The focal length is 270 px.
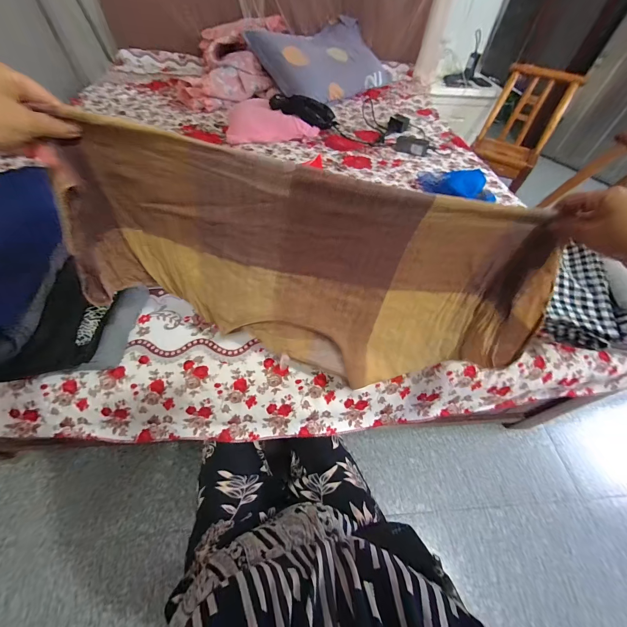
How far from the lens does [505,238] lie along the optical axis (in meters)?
0.355

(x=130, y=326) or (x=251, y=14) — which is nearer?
(x=130, y=326)

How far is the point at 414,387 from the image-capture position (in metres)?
0.520

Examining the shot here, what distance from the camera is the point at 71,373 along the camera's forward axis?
47.1 centimetres

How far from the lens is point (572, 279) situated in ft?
1.618

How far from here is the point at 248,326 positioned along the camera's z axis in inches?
16.98

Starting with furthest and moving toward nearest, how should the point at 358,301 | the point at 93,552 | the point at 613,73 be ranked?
the point at 613,73 > the point at 93,552 > the point at 358,301

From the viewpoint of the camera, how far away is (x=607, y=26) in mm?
1494

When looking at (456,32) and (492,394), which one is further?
(456,32)

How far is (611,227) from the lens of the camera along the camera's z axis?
0.284 m

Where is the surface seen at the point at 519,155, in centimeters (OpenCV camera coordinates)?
(105.9, -81.5, 140.2)

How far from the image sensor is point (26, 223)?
37.4 cm

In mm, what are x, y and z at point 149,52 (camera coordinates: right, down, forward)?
(-834, -1331, 1387)

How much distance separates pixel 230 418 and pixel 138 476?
21.12 inches

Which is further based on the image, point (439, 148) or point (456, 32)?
point (456, 32)

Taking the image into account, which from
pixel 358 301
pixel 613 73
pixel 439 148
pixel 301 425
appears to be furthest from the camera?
pixel 613 73

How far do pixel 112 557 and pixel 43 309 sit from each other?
0.700m

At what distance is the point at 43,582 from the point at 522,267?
3.925 ft

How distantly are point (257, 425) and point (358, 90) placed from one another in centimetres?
162.5

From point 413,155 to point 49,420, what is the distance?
4.313 feet

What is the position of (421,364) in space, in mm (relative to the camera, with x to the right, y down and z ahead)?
(178, 84, 446)

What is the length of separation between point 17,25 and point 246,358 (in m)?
1.765

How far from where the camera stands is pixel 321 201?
324 millimetres
